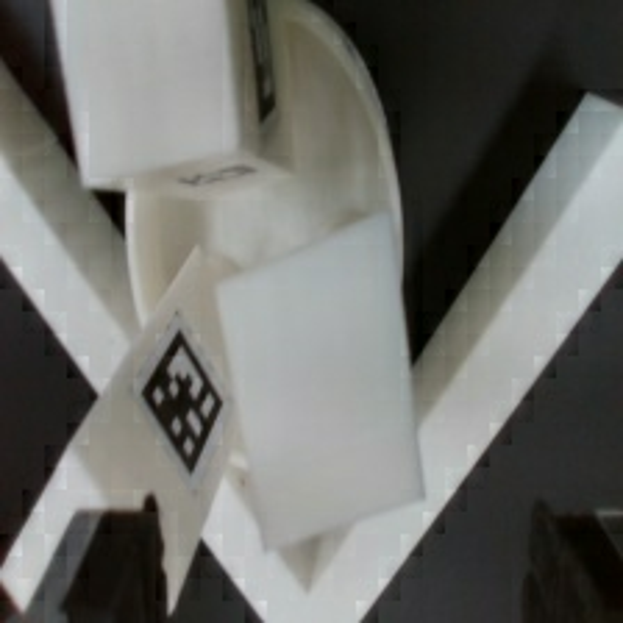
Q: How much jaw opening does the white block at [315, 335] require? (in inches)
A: approx. 1.4 inches
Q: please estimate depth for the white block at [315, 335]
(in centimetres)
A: approx. 8.6 centimetres
